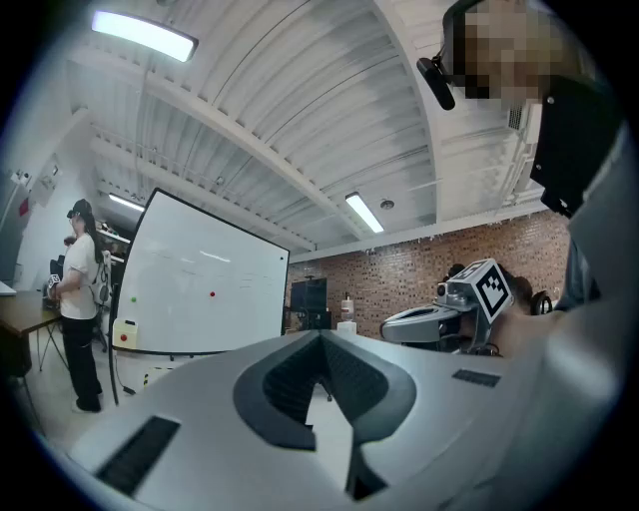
How far is the spot at pixel (368,223) from me, looking through this camera, in m?
2.86
At what distance from the camera does the spot at pixel (371,256) appear, in m?
3.87
Report the depth value at the spot at pixel (407,303). Measure in m.
3.01
